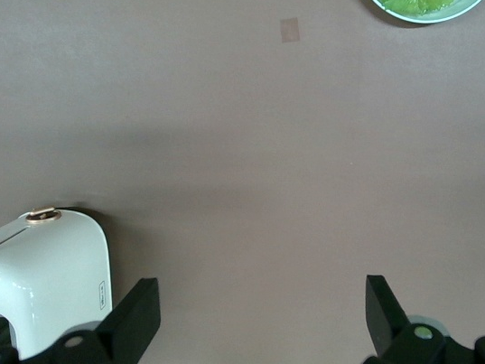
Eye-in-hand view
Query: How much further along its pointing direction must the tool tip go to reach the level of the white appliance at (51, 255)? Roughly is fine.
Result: 24 cm
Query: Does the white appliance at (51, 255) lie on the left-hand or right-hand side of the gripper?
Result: Left
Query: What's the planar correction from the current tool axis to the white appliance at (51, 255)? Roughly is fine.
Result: 27 cm to the left, 8 cm down
